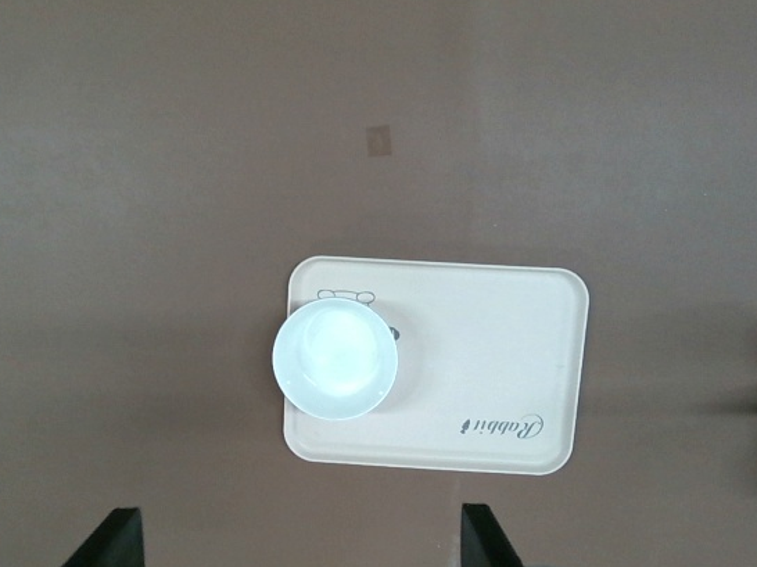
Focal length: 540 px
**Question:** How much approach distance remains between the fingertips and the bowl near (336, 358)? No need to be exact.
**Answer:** 15 inches

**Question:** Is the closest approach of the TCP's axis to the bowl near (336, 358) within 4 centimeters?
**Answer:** yes

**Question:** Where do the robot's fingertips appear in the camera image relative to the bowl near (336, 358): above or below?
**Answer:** below

